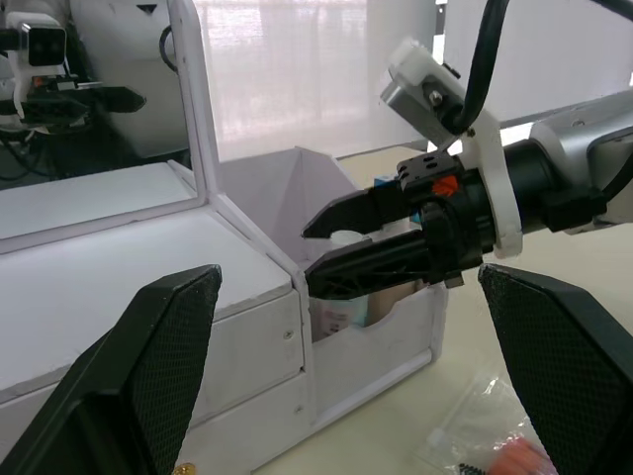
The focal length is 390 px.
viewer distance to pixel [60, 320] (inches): 7
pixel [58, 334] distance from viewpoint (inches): 7
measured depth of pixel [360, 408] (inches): 10
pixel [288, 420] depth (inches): 9
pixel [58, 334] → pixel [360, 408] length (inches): 7
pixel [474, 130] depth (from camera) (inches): 7
